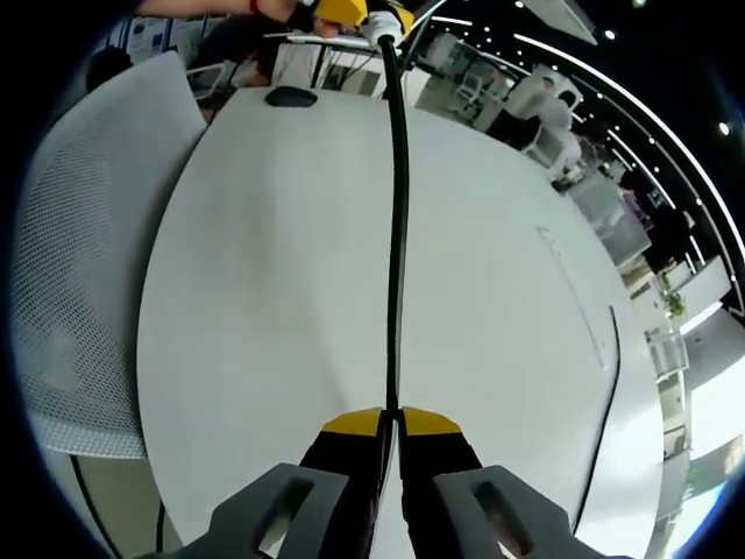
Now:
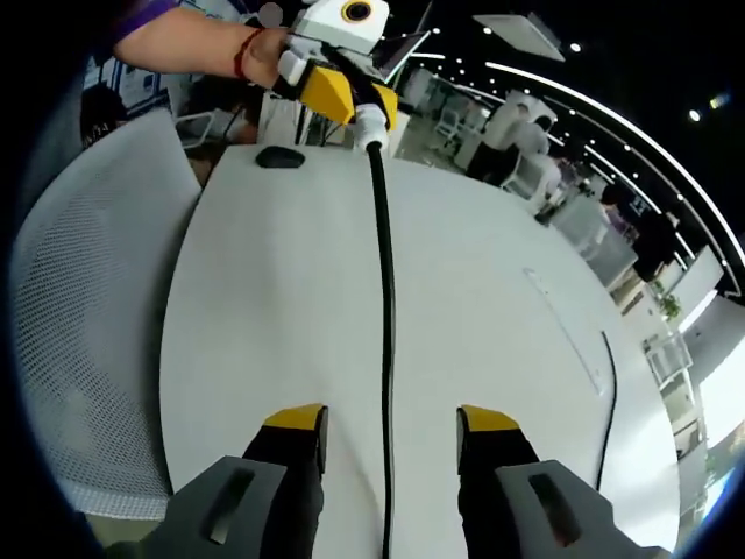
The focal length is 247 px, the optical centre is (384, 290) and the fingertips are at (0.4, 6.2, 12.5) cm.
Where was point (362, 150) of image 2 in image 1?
[373, 46]
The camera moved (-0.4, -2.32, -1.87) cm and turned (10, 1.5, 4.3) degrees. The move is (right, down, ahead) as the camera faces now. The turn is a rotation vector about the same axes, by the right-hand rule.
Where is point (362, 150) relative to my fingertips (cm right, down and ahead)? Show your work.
In image 1: (373, 46)
Lens distortion: too large to triangulate
Depth ≈ 10.7 cm
Right of the camera ≈ -1.1 cm
Down from the camera ≈ -6.9 cm
From the fingertips = (right, down, depth) - fingertips = (-1.1, -6.9, 10.7) - (0.4, 6.2, 12.5) = (-1.5, -13.1, -1.8) cm
Between the fingers? no
